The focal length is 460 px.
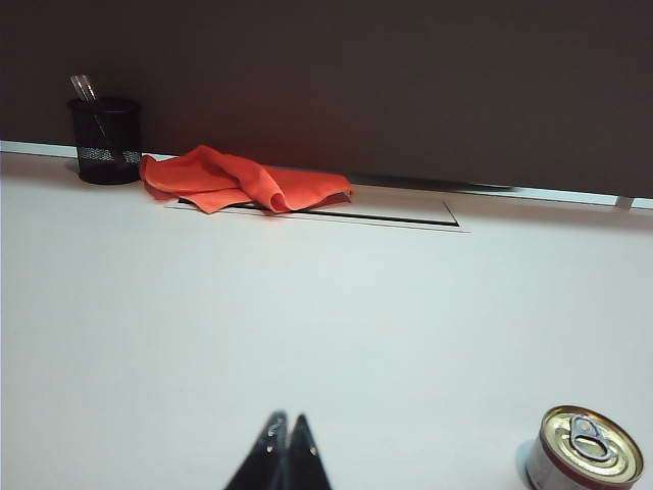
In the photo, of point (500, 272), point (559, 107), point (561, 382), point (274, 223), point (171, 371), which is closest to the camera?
point (171, 371)

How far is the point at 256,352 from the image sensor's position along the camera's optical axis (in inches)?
14.19

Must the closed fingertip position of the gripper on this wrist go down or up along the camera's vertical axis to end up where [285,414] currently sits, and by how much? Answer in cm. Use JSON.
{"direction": "down", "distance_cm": 7.4}

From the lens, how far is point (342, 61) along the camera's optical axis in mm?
640

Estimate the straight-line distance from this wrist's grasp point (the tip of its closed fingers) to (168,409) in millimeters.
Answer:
241

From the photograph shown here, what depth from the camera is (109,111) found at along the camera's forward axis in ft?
1.989

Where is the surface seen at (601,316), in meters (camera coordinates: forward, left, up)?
(0.460, -0.263, -0.070)

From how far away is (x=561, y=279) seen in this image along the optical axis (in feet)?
1.712

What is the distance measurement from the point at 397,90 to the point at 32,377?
550 mm

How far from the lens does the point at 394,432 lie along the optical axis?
1.002 feet

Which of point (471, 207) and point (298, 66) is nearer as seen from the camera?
point (298, 66)

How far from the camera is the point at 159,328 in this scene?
37.6 centimetres

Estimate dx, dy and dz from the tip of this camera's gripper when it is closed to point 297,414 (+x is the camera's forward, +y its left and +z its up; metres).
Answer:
(0.215, 0.016, -0.075)

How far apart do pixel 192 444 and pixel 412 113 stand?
543 millimetres

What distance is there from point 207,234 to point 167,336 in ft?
0.613

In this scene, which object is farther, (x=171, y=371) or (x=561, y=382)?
(x=561, y=382)

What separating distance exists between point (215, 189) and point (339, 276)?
0.257m

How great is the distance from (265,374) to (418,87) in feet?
1.579

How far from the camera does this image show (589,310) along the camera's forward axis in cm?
46.8

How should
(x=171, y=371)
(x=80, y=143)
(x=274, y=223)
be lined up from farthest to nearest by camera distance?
1. (x=80, y=143)
2. (x=274, y=223)
3. (x=171, y=371)

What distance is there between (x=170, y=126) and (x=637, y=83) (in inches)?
26.51

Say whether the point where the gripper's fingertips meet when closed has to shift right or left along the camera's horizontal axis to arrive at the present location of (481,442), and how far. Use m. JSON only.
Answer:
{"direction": "right", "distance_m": 0.105}

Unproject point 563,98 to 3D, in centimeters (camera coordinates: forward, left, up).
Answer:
(66.8, -32.8, 21.2)

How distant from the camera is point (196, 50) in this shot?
2.075 ft

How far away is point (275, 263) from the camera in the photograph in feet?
1.600

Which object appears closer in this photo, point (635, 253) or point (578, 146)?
point (635, 253)

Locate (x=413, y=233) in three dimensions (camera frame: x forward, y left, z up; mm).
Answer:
(592, -100, 17)
